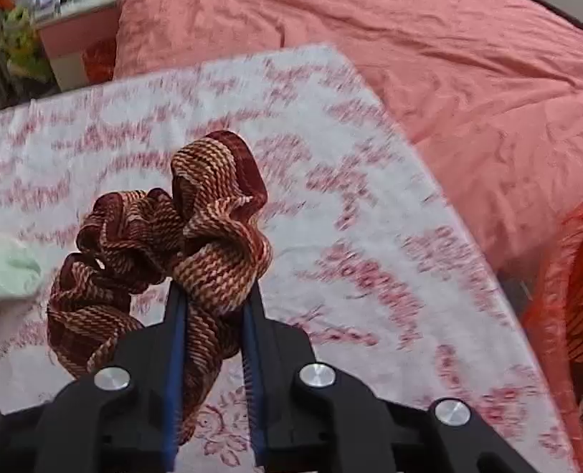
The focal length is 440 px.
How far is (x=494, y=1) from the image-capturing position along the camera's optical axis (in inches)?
48.56

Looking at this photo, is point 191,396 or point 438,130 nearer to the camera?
point 191,396

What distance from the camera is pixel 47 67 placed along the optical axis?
184.0 cm

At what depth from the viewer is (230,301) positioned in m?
0.11

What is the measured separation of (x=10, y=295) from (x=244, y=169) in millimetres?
169

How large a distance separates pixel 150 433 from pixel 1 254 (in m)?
0.22

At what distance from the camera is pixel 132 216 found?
0.429 feet

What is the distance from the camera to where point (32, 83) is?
6.156 feet

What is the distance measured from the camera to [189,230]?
118mm

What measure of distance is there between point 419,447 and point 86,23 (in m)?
2.01

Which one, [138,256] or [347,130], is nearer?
[138,256]

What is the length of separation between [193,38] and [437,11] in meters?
0.74

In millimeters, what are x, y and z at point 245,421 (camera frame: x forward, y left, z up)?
(183, 18, -82)

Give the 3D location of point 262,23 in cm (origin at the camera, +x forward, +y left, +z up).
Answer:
(113.3, 6.8, 59.4)

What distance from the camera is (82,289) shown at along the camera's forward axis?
0.13 m

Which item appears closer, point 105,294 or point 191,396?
point 191,396

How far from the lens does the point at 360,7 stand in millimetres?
1206

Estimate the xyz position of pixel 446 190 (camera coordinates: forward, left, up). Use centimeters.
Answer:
(62.2, -23.0, 6.2)

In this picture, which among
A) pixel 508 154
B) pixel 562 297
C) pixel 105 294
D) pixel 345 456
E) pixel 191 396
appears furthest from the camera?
pixel 508 154

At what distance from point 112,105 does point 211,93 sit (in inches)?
3.80

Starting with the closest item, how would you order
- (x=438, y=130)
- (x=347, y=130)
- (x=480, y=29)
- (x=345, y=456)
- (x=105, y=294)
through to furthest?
1. (x=345, y=456)
2. (x=105, y=294)
3. (x=347, y=130)
4. (x=438, y=130)
5. (x=480, y=29)

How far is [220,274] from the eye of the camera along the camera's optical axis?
0.366 ft

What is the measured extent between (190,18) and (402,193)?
1.20 metres
